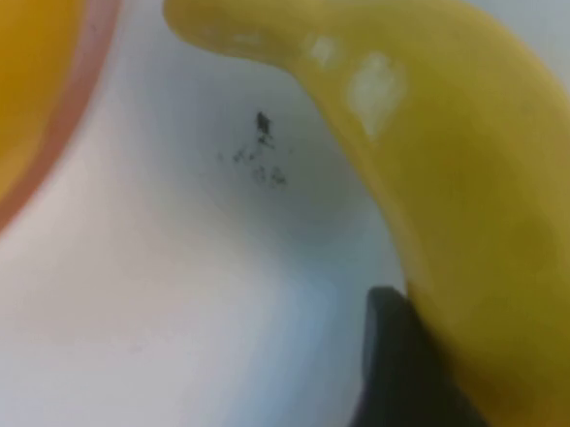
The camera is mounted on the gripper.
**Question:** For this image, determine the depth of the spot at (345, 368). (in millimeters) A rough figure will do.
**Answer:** 145 mm

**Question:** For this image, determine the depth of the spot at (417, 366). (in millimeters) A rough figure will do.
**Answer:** 85 mm

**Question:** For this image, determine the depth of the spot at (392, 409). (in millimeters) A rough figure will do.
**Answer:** 74 mm

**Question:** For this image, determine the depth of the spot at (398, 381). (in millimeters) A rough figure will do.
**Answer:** 81 mm

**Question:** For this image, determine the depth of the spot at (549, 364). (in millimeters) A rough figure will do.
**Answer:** 97 mm

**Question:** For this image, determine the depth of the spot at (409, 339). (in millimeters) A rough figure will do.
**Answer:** 95 mm

